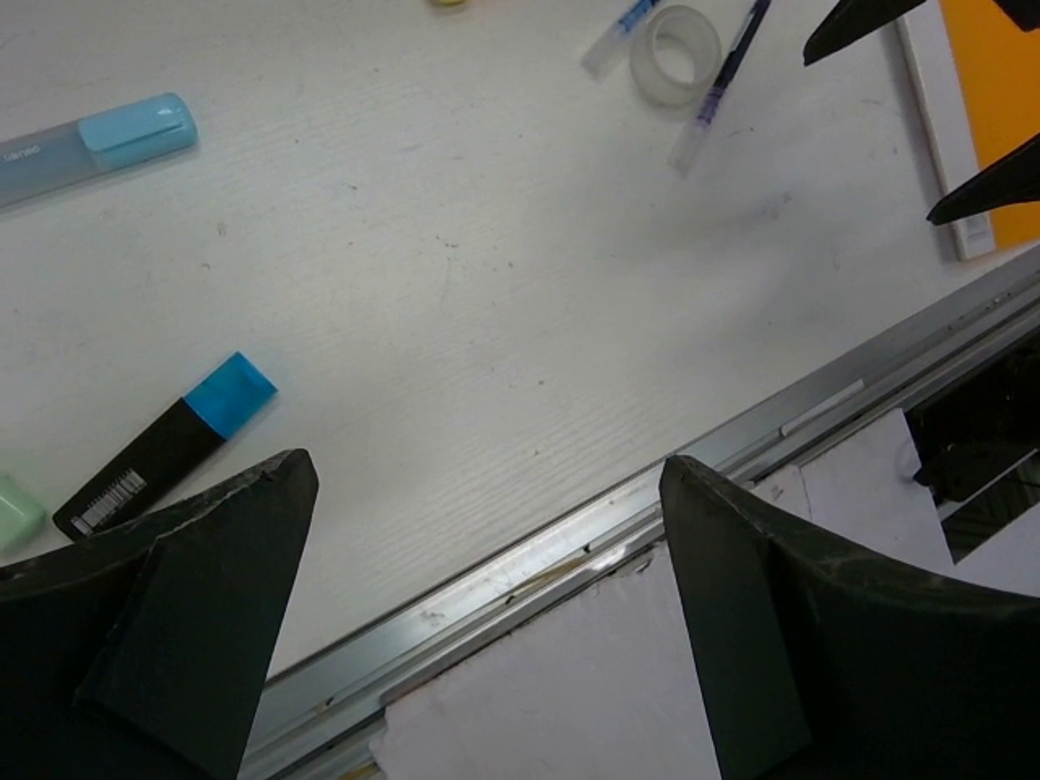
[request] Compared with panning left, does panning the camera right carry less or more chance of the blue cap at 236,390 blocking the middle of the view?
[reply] Less.
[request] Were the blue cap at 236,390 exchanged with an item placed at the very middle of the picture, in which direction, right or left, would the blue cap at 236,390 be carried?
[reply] Right.
